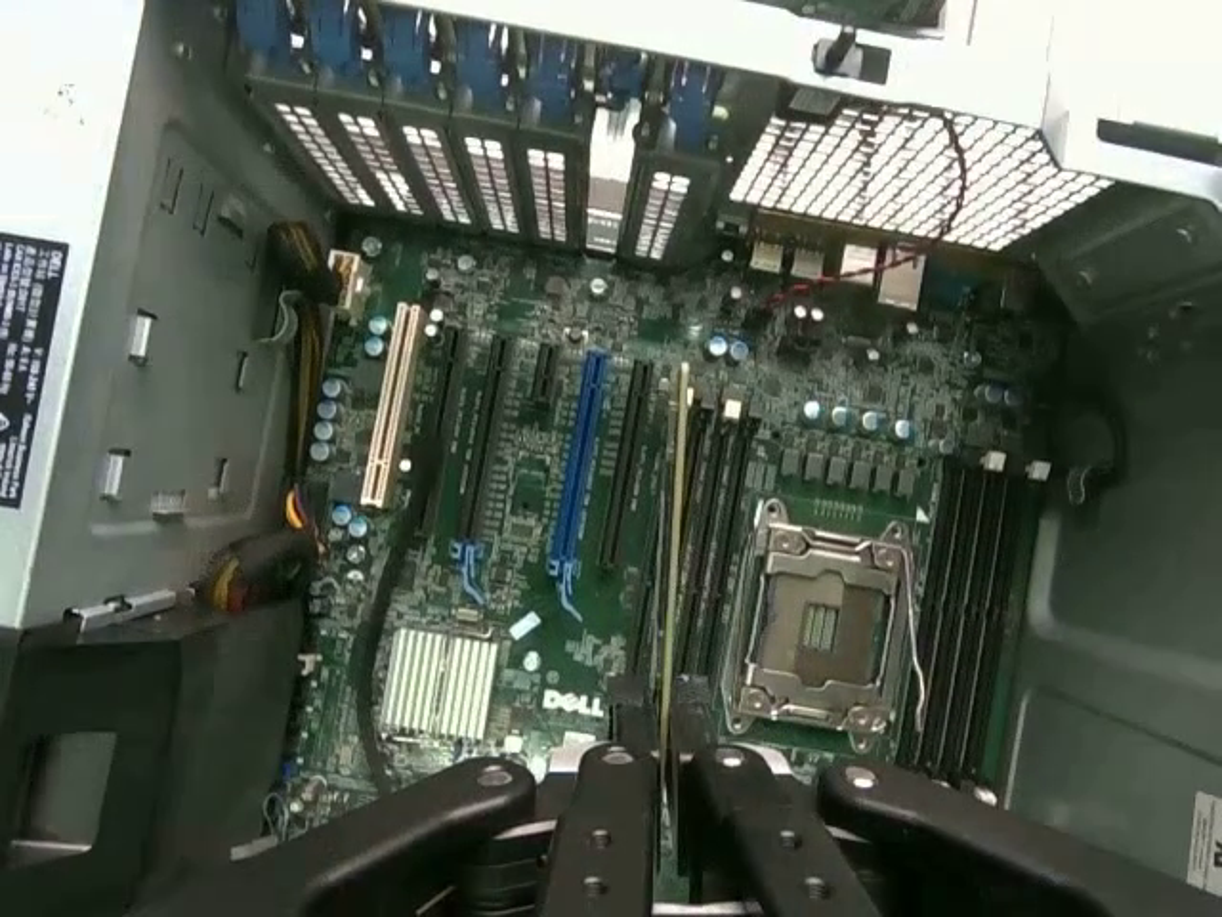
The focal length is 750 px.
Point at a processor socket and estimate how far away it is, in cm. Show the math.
Location: (816, 648)
Endpoints: (806, 724), (840, 534)
Apparent size = sqrt((840 - 806)^2 + (724 - 534)^2) = 193 px
Physical size: about 8.4 cm
Distance from the camera = focal length * physical size / apparent size = 750 * 8.4 / 193 = 32.6 cm
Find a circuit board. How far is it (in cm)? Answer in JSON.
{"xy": [833, 400], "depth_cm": 33.6}
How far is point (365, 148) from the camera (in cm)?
26.0
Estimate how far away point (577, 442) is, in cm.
32.0
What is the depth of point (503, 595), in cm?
32.7
